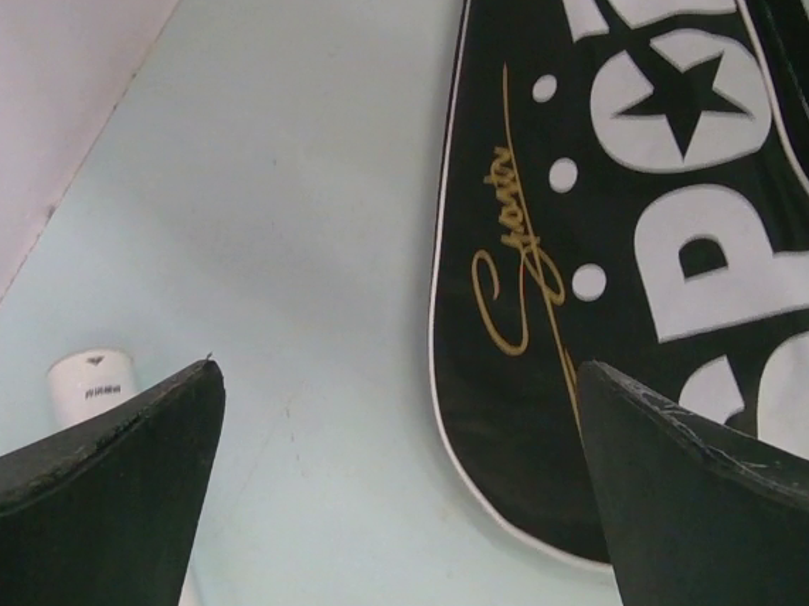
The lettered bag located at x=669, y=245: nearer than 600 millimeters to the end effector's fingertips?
Yes.

